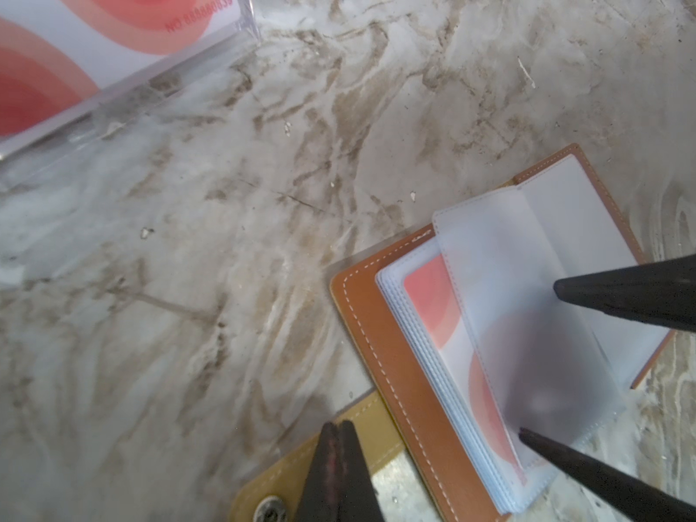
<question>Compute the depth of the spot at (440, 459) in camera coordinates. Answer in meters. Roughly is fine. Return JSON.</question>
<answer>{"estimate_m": 0.10}</answer>
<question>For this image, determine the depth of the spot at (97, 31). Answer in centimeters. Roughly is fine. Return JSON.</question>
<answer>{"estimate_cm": 8}</answer>
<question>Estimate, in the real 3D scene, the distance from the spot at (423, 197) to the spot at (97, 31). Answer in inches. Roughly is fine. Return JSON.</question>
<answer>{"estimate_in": 5}</answer>
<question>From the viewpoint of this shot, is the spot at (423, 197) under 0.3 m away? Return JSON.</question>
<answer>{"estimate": true}</answer>
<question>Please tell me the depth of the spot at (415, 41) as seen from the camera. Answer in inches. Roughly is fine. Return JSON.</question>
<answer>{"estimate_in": 6}</answer>
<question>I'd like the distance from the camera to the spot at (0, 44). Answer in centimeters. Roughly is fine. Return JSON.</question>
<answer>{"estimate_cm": 7}</answer>
